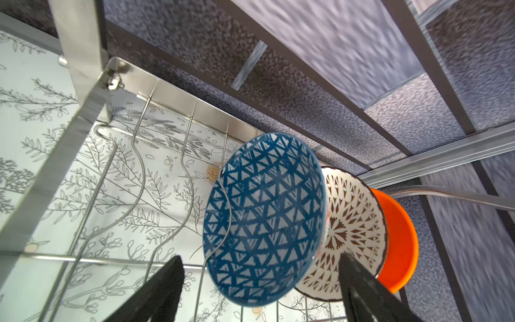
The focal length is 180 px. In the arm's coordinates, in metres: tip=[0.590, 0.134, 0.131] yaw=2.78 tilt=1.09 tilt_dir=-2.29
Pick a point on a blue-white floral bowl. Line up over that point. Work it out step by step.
Blue-white floral bowl: pixel (272, 178)
Where the gripper would land: (214, 266)
Error right in the picture ≈ 0.040 m
Error up in the picture ≈ 0.073 m
Picture right, in the arm's axes = (cos(yaw), sin(yaw)) = (cos(2.78), sin(2.78)) = (-0.935, 0.354)
Picture up, in the arm's axes = (-sin(yaw), cos(yaw)) = (-0.354, -0.935)
Move = error right × picture right + error up × picture up = 0.040 × (-0.935, 0.354) + 0.073 × (-0.354, -0.935) = (-0.063, -0.054) m
New position = tip + move = (0.590, 0.134) + (-0.063, -0.054) = (0.527, 0.080) m
Length of the move = √((-0.063)² + (-0.054)²) = 0.083 m
Lined up before moving (within 0.02 m)? 0.083 ≥ 0.02, so no
